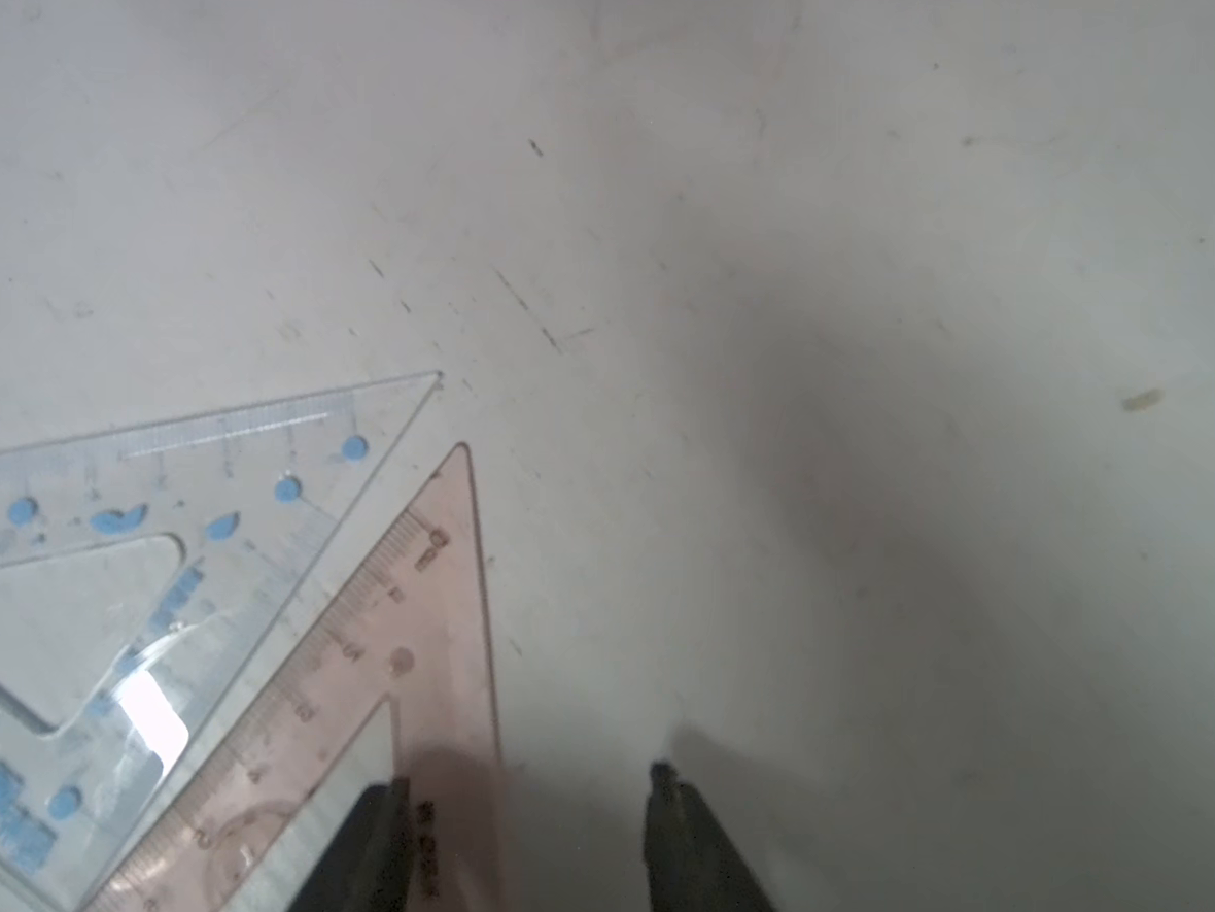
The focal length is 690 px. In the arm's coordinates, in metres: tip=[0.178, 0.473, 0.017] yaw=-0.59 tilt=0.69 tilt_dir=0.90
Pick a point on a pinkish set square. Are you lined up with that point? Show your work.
Pinkish set square: at (455, 628)
Going straight down, the gripper lands at: (524, 811)
Error right in the picture ≈ -0.011 m
Error up in the picture ≈ 0.024 m
Picture right, in the arm's axes = (cos(yaw), sin(yaw)) = (cos(-0.59), sin(-0.59)) = (0.831, -0.556)
Picture up, in the arm's axes = (-sin(yaw), cos(yaw)) = (0.556, 0.831)
Move = error right × picture right + error up × picture up = -0.011 × (0.831, -0.556) + 0.024 × (0.556, 0.831) = (0.004, 0.026) m
Goal = tip + move = (0.178, 0.473) + (0.004, 0.026) = (0.182, 0.499) m
Distance to move = √(0.004² + 0.026²) = 0.026 m
Lined up (within 0.02 m)? 0.026 ≥ 0.02, so no
